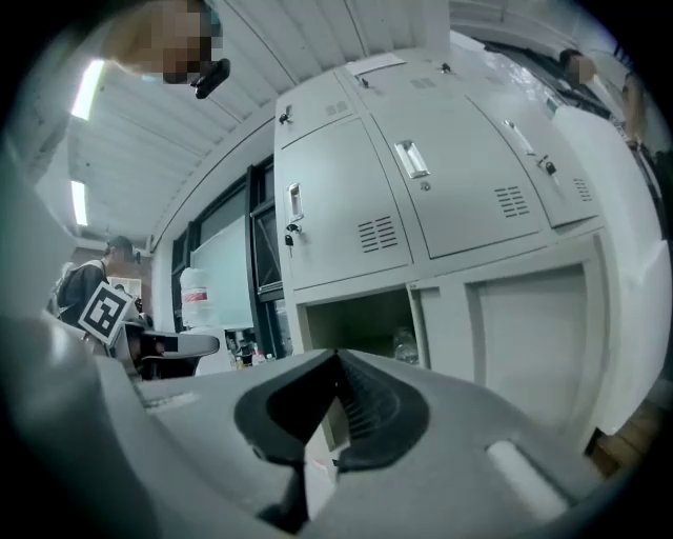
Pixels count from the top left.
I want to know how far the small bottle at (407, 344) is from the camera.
Looks like 14.6 inches.
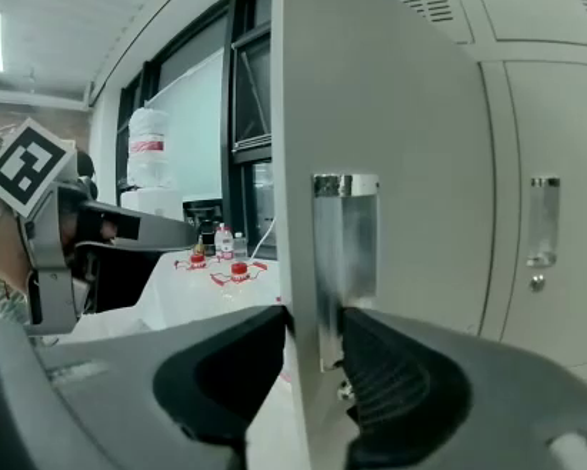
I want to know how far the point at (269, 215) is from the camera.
Looks like 65.4 inches.
